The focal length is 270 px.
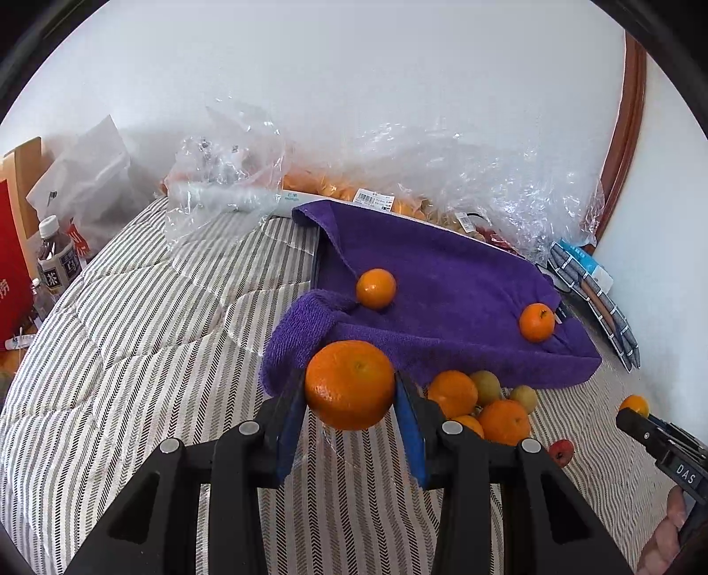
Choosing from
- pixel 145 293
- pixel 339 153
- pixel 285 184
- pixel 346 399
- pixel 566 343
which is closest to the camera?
pixel 346 399

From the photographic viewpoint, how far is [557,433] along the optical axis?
0.167 metres

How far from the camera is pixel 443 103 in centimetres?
36.1

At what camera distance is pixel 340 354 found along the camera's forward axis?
113mm

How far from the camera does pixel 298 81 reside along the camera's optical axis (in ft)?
1.064

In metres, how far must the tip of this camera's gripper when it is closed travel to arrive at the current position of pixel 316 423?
0.040

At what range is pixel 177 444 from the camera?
0.208 ft

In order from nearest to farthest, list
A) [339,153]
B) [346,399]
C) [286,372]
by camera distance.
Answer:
[346,399], [286,372], [339,153]

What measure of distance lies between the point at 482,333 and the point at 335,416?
19.0 cm

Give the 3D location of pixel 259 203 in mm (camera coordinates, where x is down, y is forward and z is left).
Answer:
(-114, 274, 100)

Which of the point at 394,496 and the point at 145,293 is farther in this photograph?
the point at 145,293

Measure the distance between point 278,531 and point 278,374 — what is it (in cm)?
8.5

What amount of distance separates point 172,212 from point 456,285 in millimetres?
310

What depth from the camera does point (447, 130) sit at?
0.386 m

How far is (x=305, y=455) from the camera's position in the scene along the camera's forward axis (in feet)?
0.420

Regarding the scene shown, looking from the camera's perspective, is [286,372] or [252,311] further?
[252,311]

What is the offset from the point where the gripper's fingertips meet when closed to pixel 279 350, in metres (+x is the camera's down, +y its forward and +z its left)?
(-0.011, 0.010, 0.037)

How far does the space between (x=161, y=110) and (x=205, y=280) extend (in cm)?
41.0

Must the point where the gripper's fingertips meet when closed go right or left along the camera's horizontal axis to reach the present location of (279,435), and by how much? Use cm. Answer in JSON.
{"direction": "left", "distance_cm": 2.1}

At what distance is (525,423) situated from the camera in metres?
0.137

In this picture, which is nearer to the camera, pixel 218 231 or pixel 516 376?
pixel 516 376

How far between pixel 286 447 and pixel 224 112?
0.290 meters

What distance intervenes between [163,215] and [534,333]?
45.6 cm

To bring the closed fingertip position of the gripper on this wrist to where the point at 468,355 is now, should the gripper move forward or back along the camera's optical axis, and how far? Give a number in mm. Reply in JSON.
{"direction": "forward", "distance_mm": 40}

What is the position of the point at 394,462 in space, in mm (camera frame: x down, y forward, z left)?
(89, 136, -26)

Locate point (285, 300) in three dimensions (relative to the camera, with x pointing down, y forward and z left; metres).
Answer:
(-0.005, 0.215, 0.052)

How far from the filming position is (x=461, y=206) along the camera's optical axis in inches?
15.51
